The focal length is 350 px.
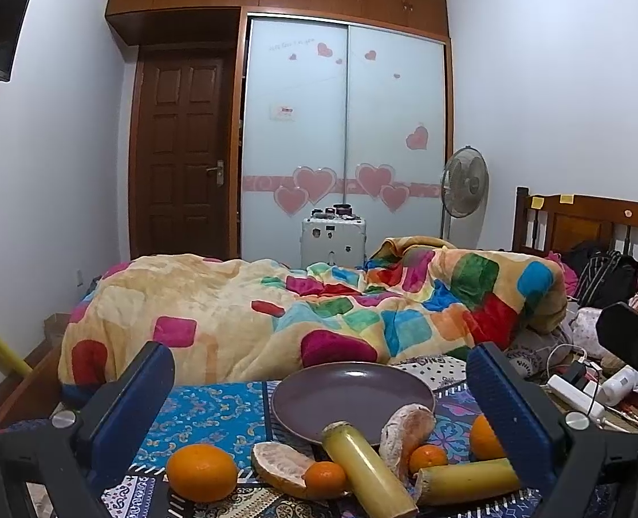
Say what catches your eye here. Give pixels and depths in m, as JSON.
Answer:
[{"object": "empty plate", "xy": [351, 399], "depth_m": 0.421}]

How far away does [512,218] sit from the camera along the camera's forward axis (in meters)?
1.80

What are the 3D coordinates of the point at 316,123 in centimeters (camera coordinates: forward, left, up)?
(218.5, 1.4, 88.1)

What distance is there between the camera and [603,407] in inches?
20.78

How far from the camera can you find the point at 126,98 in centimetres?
237.5

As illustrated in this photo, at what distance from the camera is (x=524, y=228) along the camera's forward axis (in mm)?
1673

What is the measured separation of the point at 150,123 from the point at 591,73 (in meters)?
3.00

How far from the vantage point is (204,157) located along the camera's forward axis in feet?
8.65

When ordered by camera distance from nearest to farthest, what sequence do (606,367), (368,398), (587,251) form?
(368,398) < (606,367) < (587,251)

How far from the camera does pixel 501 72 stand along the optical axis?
1723 millimetres

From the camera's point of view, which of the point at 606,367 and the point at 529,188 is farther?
the point at 529,188

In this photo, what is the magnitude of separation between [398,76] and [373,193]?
86.8cm

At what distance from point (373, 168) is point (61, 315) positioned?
215.5 cm

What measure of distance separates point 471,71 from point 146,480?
261.4 centimetres

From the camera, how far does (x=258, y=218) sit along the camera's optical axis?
2.24 meters

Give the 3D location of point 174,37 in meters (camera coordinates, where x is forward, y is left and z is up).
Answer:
(2.238, 1.166, 1.759)

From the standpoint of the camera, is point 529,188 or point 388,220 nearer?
point 529,188

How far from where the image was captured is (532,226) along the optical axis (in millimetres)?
1614
